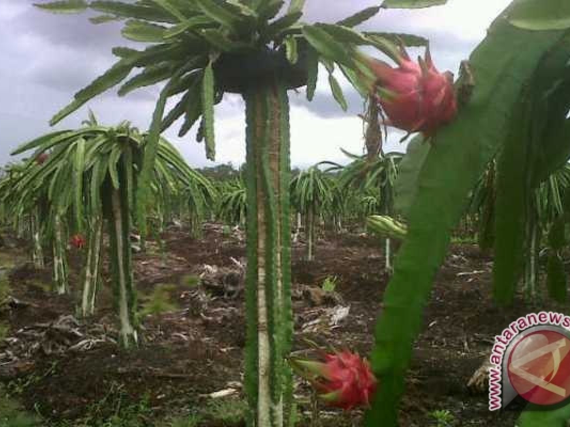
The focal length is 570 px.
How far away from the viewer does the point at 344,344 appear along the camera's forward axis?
4.09m

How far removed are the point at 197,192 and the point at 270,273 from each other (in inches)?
60.7

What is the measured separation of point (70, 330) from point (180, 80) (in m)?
3.14

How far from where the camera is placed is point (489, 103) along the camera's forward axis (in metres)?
0.70

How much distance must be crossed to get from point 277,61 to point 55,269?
580cm

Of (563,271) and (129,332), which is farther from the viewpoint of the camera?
(129,332)

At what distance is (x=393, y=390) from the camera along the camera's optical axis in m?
0.71

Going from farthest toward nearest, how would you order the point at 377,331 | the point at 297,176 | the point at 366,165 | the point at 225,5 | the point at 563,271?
the point at 297,176
the point at 225,5
the point at 563,271
the point at 366,165
the point at 377,331

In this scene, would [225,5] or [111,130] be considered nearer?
[225,5]

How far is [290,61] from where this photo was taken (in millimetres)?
1999

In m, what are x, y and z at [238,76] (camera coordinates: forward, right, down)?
(2.18, -0.18, -0.53)

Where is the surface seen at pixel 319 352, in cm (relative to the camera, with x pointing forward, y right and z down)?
(89, 5, 22)

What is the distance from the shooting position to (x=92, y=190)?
11.6 ft

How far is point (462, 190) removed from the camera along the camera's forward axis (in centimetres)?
69

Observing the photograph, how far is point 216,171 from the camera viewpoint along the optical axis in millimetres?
38860

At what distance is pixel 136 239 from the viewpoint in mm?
13223

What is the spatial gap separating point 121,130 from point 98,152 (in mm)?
231

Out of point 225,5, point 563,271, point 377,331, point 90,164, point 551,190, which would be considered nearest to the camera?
point 377,331

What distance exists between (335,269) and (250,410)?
22.0ft

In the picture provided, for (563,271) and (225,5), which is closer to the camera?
(563,271)

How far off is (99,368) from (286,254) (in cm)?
218

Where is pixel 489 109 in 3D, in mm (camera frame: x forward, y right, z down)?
(698, 253, -128)

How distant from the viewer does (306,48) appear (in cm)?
215
